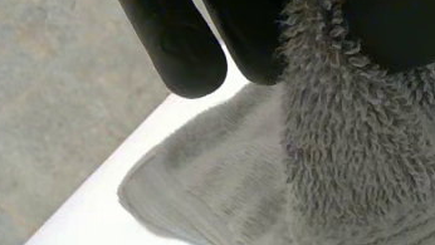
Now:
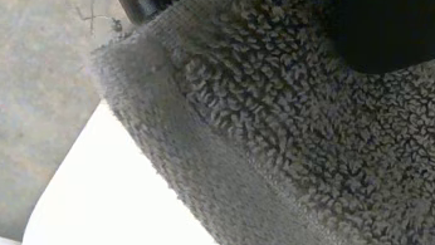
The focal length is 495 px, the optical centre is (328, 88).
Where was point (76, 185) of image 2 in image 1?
out of view
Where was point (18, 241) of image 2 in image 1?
out of view
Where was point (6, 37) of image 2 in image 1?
[26, 86]
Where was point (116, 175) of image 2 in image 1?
out of view
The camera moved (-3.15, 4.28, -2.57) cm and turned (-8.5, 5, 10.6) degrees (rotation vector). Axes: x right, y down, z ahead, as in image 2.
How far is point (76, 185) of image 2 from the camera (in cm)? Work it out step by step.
Match in image 1: out of view, so can't triangulate
Estimated depth ≈ 53.4 cm
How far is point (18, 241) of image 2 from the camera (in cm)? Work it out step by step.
Match in image 1: out of view, so can't triangulate
Estimated depth ≈ 60.3 cm
